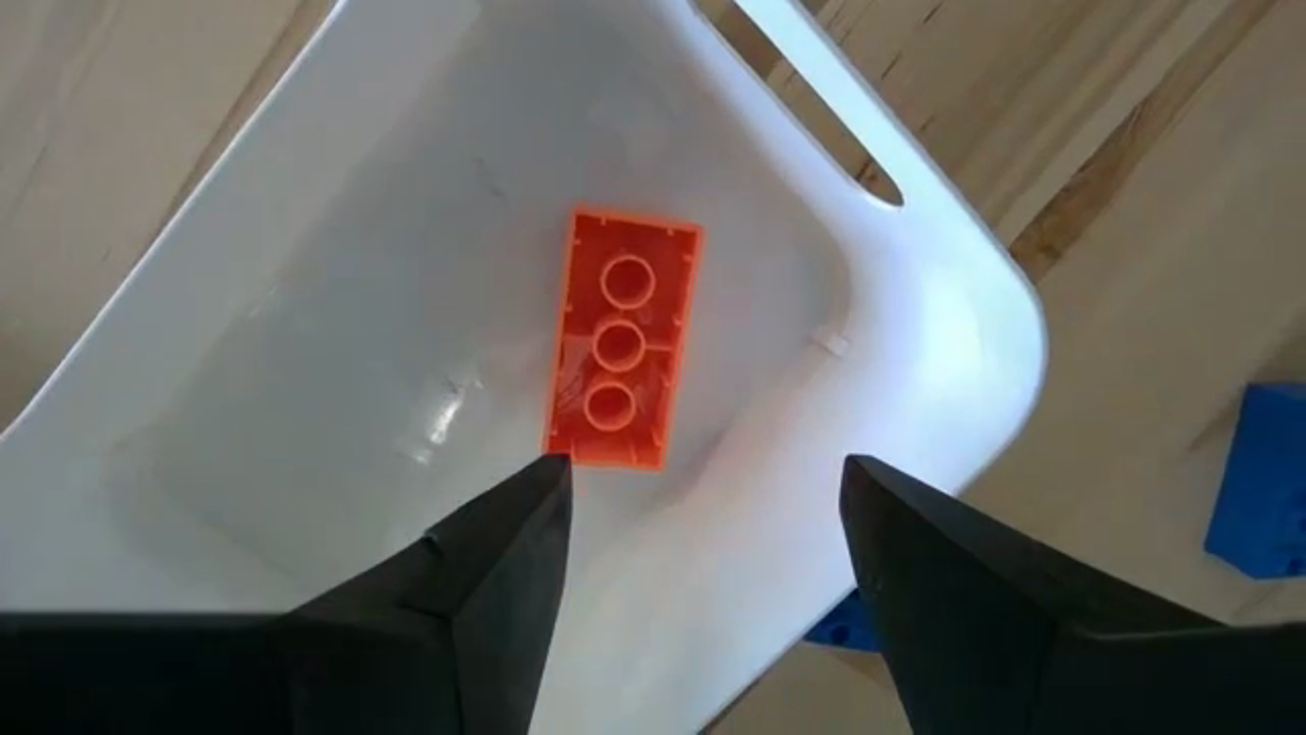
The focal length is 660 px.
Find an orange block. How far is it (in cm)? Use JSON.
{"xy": [633, 252], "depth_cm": 15.9}
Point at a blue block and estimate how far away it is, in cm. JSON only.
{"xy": [1258, 521], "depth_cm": 21.7}
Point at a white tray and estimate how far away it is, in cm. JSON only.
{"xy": [292, 397], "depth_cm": 18.0}
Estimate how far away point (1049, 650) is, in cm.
6.0
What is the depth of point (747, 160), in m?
0.173
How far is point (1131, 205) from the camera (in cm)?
19.1
